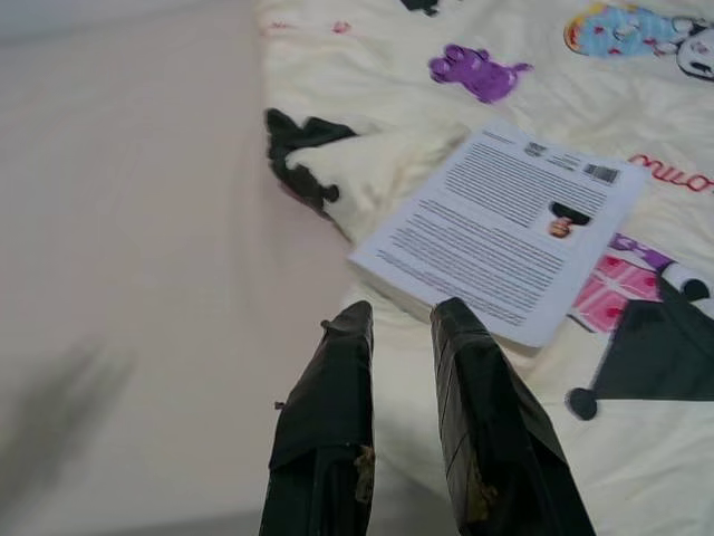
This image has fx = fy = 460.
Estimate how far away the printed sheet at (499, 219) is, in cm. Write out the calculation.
True size ≈ 13.8 cm
Endpoints: (431, 176), (589, 275)
Apparent size = sqrt((589 - 431)^2 + (275 - 176)^2) = 186 px
Distance from the camera = focal length * true size / apparent size = 460 * 13.8 / 186 = 34.1 cm
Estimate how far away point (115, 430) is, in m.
0.370
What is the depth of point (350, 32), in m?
0.575
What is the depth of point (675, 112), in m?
0.441
